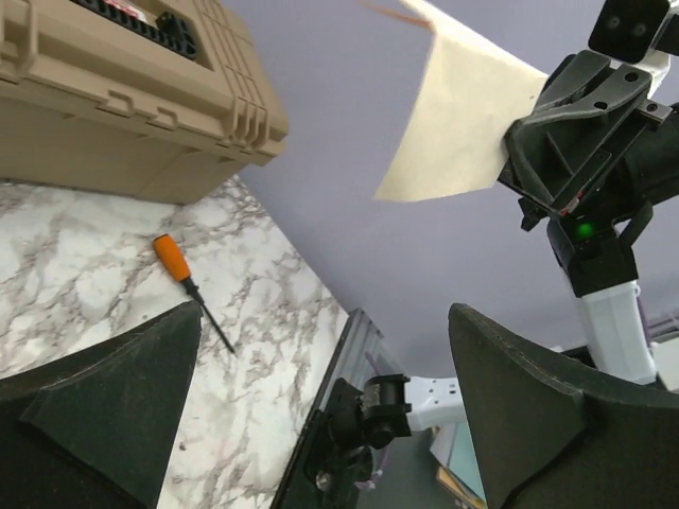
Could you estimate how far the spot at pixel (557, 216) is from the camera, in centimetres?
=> 38.7
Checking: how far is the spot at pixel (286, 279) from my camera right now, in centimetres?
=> 77.4
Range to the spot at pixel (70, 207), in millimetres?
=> 491
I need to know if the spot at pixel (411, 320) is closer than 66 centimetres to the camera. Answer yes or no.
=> no
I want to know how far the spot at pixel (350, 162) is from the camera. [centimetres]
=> 77.6
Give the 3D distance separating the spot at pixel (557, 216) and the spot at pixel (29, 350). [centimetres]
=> 51.3
